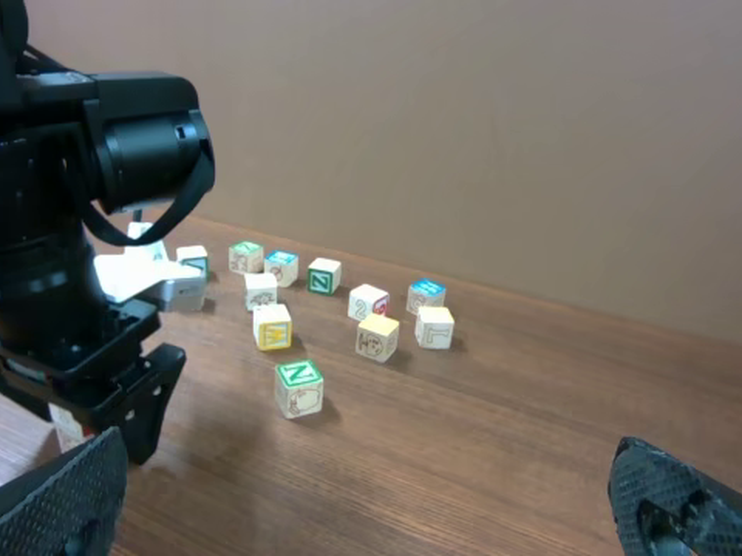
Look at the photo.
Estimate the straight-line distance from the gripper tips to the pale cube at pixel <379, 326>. 0.365 meters
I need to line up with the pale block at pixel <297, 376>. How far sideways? left 0.056 meters
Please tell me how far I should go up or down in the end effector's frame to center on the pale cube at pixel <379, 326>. down 0.161 meters
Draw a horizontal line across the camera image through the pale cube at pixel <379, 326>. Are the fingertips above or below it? below
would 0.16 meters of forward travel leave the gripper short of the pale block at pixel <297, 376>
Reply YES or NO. YES
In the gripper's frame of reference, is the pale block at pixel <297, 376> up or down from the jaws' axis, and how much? down 0.154 meters
